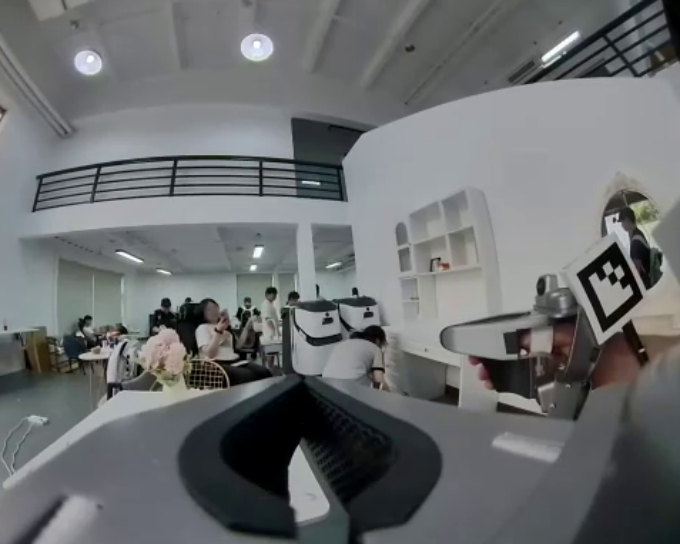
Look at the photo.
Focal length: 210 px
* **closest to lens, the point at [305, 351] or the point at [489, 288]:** the point at [489, 288]
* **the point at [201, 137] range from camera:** 3.02m
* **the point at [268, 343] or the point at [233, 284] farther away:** the point at [233, 284]
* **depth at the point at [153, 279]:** 5.32m
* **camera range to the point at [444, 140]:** 2.06m
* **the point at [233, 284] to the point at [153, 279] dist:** 2.71m
